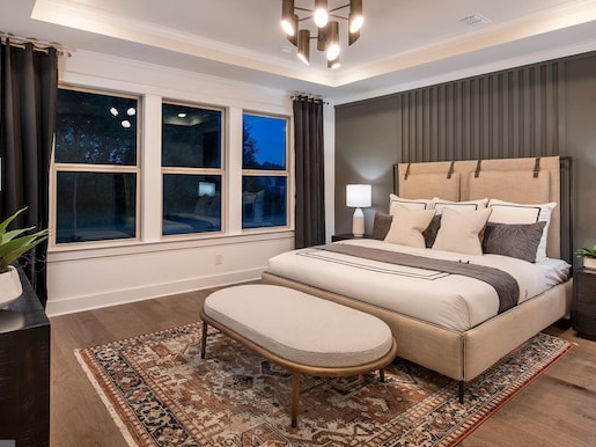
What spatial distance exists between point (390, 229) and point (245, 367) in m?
2.17

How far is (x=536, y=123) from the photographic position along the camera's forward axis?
3852 millimetres

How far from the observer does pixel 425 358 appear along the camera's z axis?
94.9 inches

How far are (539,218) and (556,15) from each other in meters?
1.65

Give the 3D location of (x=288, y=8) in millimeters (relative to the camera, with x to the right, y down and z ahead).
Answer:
(-61, -1461, 2792)

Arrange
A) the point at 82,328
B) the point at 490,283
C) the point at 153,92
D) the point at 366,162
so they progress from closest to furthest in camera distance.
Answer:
the point at 490,283, the point at 82,328, the point at 153,92, the point at 366,162

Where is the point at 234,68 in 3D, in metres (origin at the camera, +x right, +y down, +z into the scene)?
(-0.68, -1.66, 4.41)

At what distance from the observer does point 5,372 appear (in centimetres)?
95

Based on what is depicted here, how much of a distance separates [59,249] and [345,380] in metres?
2.96

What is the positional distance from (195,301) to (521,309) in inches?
120

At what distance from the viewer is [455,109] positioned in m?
4.47

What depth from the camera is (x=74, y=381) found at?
2545 mm

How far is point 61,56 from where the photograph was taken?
3.75 m

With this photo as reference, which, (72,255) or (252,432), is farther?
(72,255)

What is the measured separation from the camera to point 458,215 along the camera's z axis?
3.69m

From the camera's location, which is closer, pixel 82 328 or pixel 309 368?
pixel 309 368

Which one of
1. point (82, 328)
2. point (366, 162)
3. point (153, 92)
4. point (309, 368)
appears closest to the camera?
point (309, 368)

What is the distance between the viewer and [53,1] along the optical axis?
3.20m

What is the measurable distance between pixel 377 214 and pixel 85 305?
3.15 metres

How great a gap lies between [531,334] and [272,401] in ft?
6.24

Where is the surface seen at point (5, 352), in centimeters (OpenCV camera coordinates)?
(-67, 30, 95)

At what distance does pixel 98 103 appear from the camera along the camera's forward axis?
4177mm
